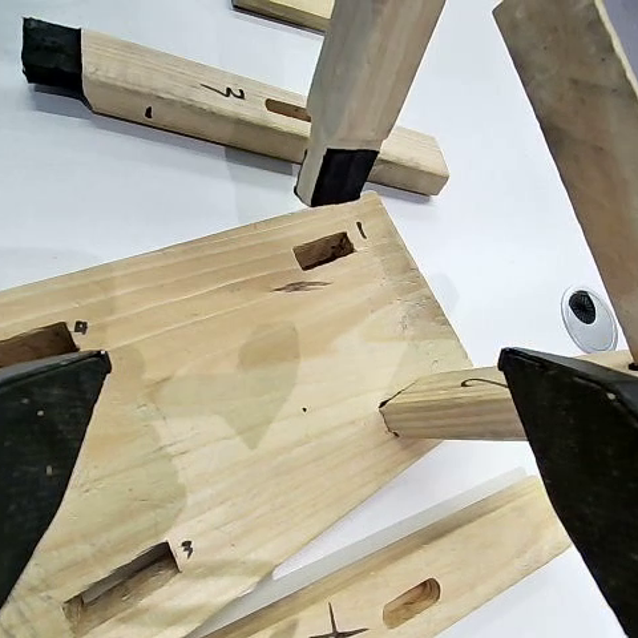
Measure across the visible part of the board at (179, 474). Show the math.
Actual size ~ 13.9 cm
Edge pixels: (121, 261), (216, 611)
Apparent size = sqrt((216 - 121)**2 + (611 - 261)**2) = 363 px
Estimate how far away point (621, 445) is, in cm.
6.2
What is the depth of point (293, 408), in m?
0.173
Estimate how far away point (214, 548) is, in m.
0.150
